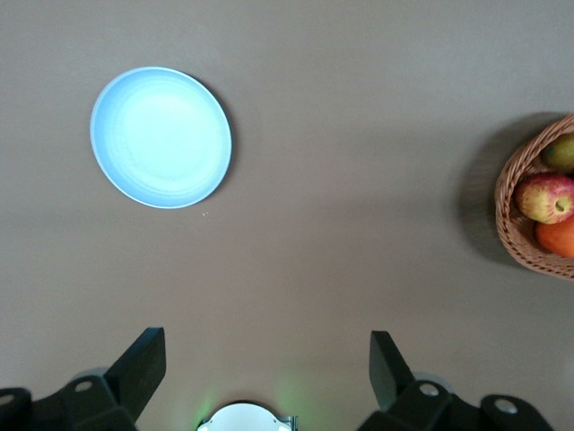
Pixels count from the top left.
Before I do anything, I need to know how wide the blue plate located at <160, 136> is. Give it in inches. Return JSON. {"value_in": 7.9}
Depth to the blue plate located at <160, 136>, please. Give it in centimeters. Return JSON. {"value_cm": 51.0}
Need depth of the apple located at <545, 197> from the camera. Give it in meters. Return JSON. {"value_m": 0.472}
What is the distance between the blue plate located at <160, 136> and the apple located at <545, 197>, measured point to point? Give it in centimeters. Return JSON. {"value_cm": 55.0}
